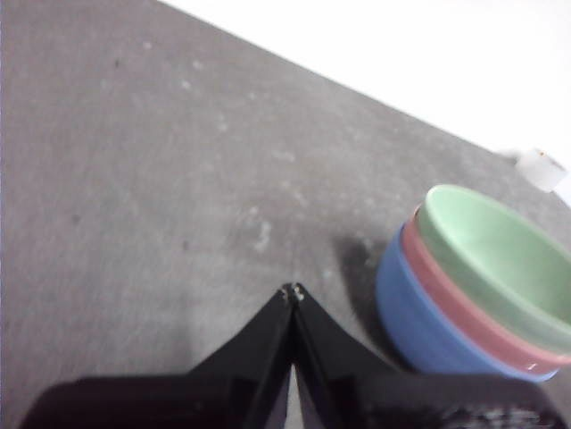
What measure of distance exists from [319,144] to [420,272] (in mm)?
319

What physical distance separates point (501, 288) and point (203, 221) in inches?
8.62

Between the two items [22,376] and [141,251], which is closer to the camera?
[22,376]

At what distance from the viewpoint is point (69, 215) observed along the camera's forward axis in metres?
0.27

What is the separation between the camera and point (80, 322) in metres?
0.22

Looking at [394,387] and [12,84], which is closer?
[394,387]

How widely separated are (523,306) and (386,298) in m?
0.10

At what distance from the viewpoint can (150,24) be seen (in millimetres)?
580

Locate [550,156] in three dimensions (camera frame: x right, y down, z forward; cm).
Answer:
(65.5, -14.8, 103.5)

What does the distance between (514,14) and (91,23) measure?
0.77 metres

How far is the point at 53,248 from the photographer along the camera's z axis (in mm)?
247

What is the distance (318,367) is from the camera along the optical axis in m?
0.08

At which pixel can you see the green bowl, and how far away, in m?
(500, 259), 0.369 m

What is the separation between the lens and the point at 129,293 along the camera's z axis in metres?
0.25

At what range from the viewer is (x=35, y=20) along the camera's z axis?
0.44 metres

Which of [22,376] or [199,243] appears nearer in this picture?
[22,376]

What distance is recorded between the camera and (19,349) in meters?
0.20

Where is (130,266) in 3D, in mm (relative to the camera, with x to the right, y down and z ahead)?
(-105, 34, 265)

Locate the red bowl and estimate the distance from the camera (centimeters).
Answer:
[464,308], 25.5 centimeters
